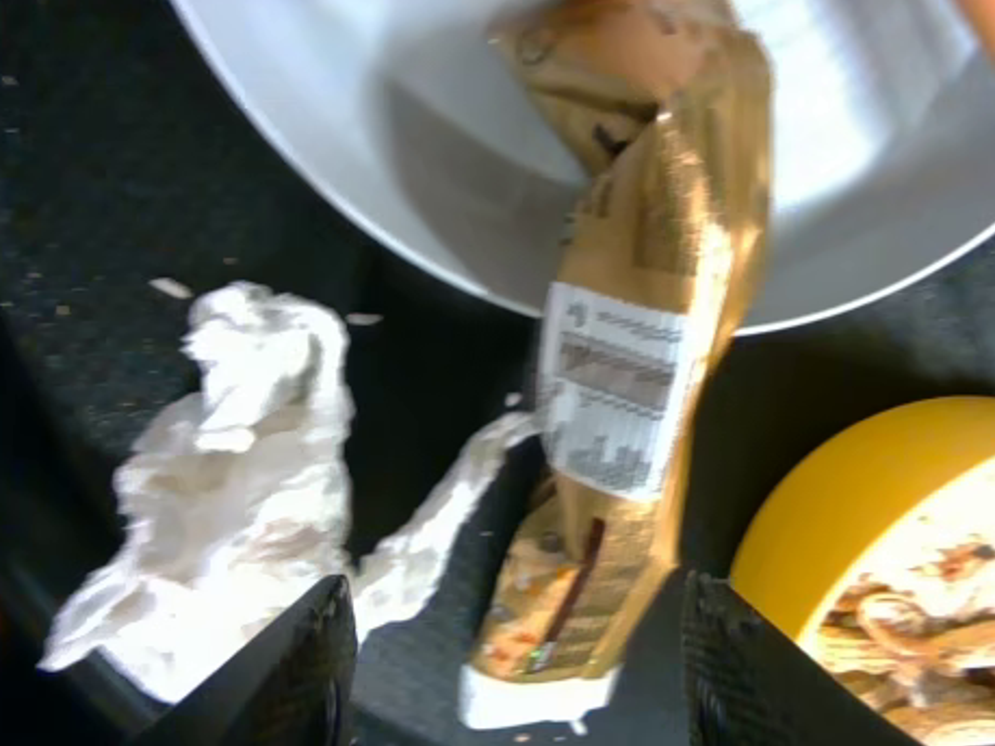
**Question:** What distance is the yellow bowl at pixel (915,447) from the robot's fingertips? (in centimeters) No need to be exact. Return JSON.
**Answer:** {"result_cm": 9}

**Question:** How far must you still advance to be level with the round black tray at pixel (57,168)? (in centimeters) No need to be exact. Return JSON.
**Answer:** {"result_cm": 6}

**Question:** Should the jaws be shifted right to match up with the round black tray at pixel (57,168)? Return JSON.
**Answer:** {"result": false}

